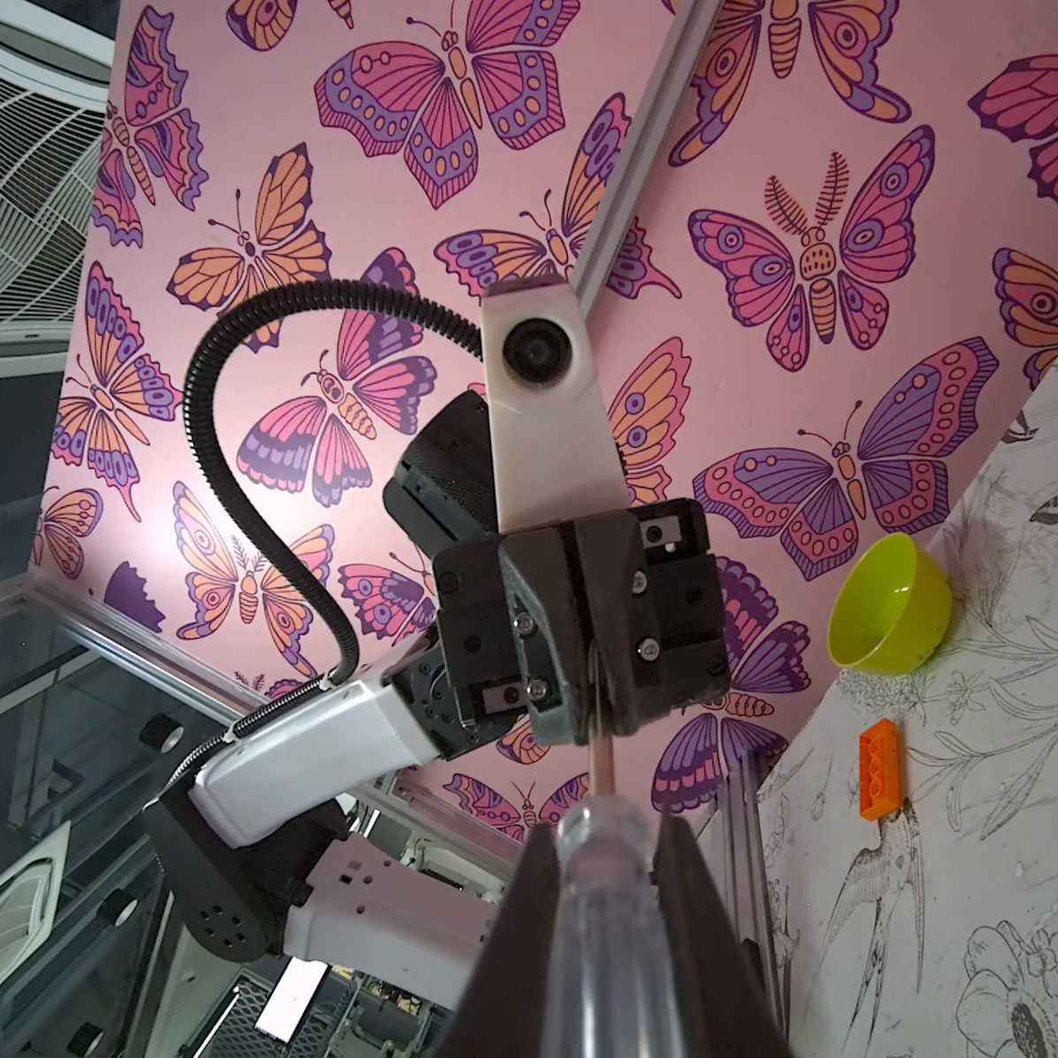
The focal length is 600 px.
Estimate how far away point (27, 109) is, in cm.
149.3
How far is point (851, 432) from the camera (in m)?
0.59
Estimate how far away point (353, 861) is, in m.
0.42
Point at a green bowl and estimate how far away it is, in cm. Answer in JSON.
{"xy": [906, 607], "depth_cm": 42.6}
